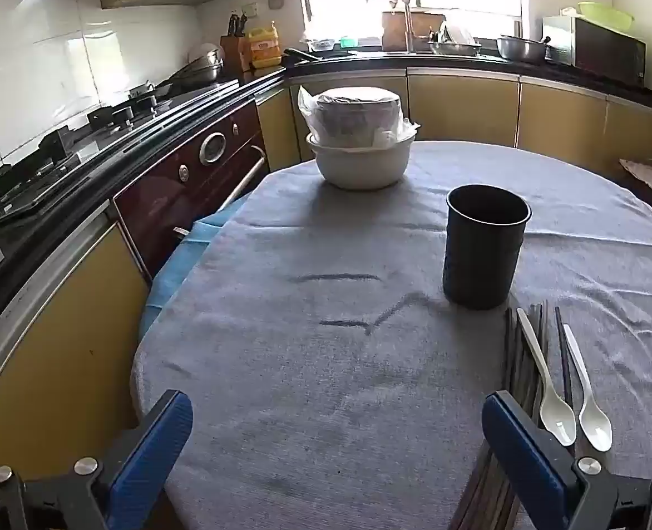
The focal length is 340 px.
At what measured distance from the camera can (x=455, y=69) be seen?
39.32 inches

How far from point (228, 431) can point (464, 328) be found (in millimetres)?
231

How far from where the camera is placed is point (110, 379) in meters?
0.349

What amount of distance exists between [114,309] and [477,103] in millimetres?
1238

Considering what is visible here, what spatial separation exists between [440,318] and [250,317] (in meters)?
0.196

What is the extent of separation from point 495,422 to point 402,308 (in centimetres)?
24.2

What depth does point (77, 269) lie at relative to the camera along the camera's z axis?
1.028 feet

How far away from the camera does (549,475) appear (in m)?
0.058

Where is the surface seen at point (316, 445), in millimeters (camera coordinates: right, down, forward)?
(-8, 135, 232)

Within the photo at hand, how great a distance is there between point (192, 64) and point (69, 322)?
4.243 ft

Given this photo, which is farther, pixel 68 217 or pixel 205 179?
pixel 205 179

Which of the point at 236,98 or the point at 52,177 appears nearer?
the point at 52,177

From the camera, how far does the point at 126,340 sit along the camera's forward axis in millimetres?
386

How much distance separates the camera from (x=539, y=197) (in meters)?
0.486

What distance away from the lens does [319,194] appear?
1.841 ft

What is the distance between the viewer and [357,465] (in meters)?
0.215

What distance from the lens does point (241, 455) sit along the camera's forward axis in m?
0.230

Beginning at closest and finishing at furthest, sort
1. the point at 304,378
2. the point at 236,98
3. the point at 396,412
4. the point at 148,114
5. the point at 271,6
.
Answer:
1. the point at 396,412
2. the point at 304,378
3. the point at 148,114
4. the point at 236,98
5. the point at 271,6

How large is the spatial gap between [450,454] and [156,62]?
1614mm

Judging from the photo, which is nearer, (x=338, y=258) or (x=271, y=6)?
(x=338, y=258)

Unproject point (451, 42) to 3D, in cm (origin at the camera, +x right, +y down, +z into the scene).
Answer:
(49.8, -92.4, 111.6)

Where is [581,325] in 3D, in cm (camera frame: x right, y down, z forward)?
(26.2, 5.6, 27.6)

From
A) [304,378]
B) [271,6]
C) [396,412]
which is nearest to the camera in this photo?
[396,412]
